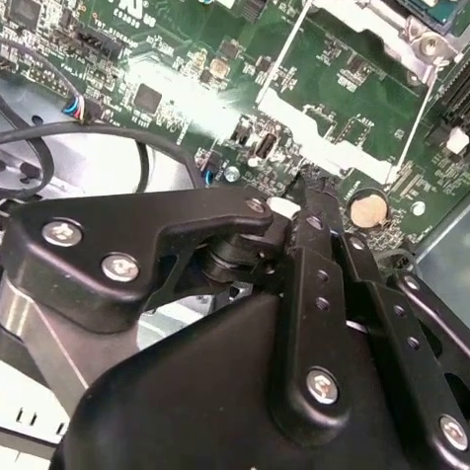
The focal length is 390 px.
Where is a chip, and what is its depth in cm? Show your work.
Pixel: (146, 100)
Endpoints: (136, 93), (158, 104)
Apparent span = √((158 − 136)² + (104 − 93)²) = 25 px
True span ≈ 1.1 cm
Distance from the camera = focal length × true span ÷ apparent span = 390 × 1.1 ÷ 25 = 17.2 cm
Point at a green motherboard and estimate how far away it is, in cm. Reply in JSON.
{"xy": [182, 65], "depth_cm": 17.5}
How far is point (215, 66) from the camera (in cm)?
17.4
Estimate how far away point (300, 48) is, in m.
0.17
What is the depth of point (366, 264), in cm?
12.2
